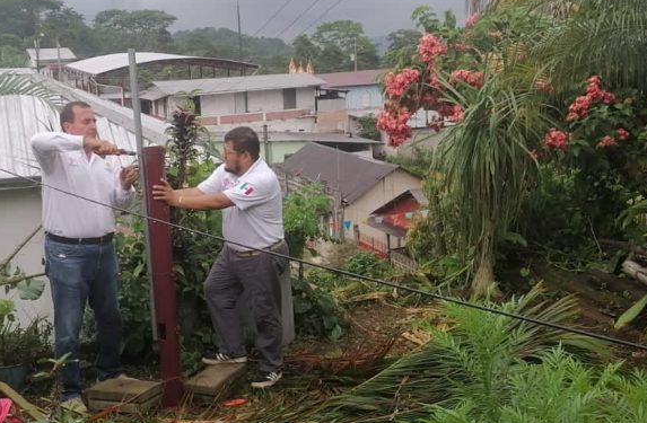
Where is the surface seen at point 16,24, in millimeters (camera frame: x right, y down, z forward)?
(-7674, -4687, 20840)

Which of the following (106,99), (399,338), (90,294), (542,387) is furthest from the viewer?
(106,99)

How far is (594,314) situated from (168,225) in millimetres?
3264

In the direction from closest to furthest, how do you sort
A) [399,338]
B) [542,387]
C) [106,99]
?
[542,387] → [399,338] → [106,99]

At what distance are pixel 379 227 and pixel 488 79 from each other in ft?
22.0

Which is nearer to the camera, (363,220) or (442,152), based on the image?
(442,152)

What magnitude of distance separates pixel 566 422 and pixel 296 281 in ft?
13.0

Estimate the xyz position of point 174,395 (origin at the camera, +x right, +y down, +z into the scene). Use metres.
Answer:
(-0.81, 0.99, 4.55)

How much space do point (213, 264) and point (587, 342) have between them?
224 centimetres

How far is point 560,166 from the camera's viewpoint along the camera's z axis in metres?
7.22

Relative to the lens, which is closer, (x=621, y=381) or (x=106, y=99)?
(x=621, y=381)

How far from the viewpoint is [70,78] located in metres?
14.4

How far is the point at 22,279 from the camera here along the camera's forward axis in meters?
4.94

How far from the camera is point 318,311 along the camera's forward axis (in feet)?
20.4

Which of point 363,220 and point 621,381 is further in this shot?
point 363,220

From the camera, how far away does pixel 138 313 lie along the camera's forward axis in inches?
206

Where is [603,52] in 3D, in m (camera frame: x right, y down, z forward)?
(1.95, -1.11, 6.02)

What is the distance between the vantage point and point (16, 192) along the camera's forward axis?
8.35 meters

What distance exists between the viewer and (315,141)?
69.2ft

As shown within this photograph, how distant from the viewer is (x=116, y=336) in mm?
4897

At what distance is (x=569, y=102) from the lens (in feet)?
22.7

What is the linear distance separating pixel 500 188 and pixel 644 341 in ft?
6.15

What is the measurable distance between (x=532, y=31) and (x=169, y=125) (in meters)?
3.34
